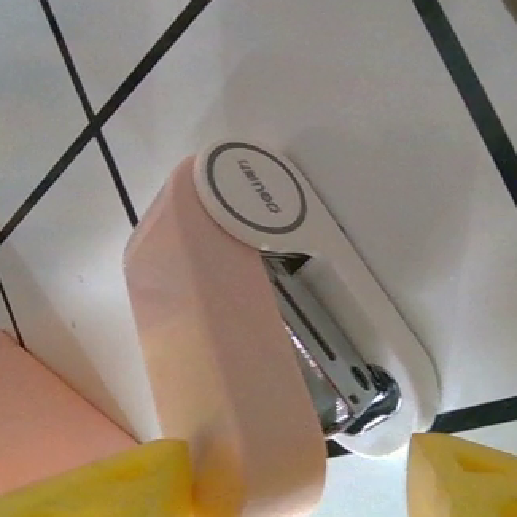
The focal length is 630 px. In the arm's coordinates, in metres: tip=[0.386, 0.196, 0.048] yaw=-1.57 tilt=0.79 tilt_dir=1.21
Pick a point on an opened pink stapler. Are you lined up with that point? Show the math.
Opened pink stapler: at (228, 326)
Going straight down, the gripper lands at: (298, 469)
Offset right in the image ≈ -0.013 m
Offset up in the image ≈ 0.020 m
Image right, in the arm's axes = (cos(yaw), sin(yaw)) = (cos(-1.57), sin(-1.57)) = (0.001, -1.000)
Image up, in the arm's axes = (-sin(yaw), cos(yaw)) = (1.000, 0.001)
Move = offset right · image right + offset up · image up = -0.013 · (0.001, -1.000) + 0.020 · (1.000, 0.001) = (0.020, 0.013) m
Goal = tip + move = (0.386, 0.196) + (0.020, 0.013) = (0.406, 0.209) m
Distance to move = √(0.020² + 0.013²) = 0.024 m
Lined up (within 0.02 m)? 0.024 ≥ 0.02, so no
